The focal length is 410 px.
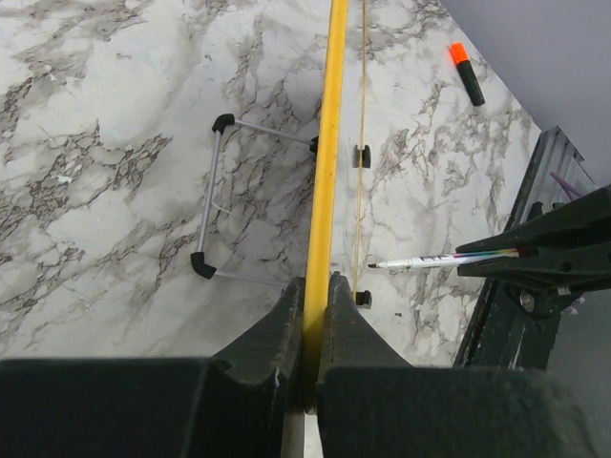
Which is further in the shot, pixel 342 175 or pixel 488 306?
pixel 488 306

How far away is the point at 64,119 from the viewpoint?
0.336m

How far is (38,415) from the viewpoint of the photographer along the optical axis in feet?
0.106

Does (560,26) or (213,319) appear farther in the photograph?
(560,26)

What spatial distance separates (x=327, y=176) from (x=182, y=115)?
29.7 cm

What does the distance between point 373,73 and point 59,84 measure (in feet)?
1.178

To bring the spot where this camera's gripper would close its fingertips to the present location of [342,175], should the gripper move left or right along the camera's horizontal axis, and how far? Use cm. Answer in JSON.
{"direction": "right", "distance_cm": 3.7}

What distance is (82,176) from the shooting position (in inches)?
12.95

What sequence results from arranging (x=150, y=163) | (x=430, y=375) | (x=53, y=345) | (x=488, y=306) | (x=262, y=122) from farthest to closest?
(x=488, y=306) → (x=262, y=122) → (x=150, y=163) → (x=53, y=345) → (x=430, y=375)

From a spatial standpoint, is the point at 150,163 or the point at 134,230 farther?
the point at 150,163

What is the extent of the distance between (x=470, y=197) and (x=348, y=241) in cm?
23.2

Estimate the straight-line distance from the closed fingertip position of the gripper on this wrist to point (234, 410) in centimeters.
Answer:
10.8

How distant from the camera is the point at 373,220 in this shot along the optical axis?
1.519ft

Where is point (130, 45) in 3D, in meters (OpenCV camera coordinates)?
(-0.156, -0.164, 0.382)

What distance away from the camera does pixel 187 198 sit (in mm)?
364

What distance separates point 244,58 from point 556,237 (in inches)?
13.54

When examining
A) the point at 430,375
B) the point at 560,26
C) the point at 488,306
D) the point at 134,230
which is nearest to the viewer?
the point at 430,375

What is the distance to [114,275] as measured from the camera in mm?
318

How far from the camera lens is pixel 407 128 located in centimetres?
54.1

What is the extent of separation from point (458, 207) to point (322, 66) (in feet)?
0.833

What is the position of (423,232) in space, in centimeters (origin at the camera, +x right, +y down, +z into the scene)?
(14.4, 0.4, 49.6)

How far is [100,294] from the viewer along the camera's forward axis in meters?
0.311

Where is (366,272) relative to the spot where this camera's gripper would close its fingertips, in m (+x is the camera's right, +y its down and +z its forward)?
(0.060, 0.025, 0.285)

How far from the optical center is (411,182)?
0.513 metres

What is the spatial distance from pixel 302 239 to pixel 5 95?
259mm

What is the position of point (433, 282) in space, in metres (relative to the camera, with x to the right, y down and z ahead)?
(0.152, 0.064, 0.478)

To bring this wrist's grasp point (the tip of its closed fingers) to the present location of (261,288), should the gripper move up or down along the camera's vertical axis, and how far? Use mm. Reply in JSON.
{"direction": "down", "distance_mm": 33}
